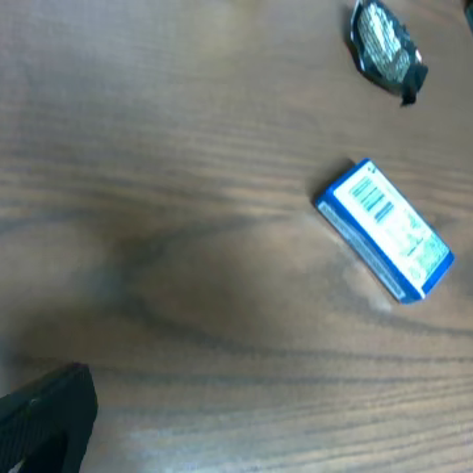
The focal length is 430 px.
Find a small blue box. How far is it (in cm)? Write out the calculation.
Pixel: (360, 204)
Edges: (340, 178), (433, 286)
Apparent size = √((433 - 340)² + (286 - 178)²) = 143 px
Actual size ≈ 7.5 cm
Depth = focal length × actual size / apparent size = 430 × 7.5 / 143 = 22.6 cm
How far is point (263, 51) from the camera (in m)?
0.267
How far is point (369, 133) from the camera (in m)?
0.277
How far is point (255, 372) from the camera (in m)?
0.198
